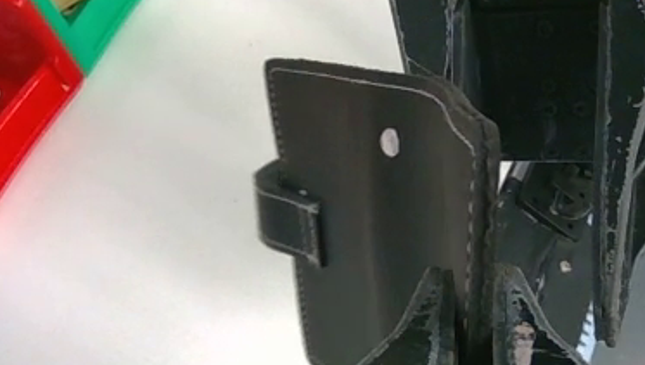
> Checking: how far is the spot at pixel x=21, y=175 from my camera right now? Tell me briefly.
Looks like 19.9 inches.
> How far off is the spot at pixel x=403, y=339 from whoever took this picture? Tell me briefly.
4.0 inches.
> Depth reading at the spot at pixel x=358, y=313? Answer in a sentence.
I'd estimate 6.9 inches.
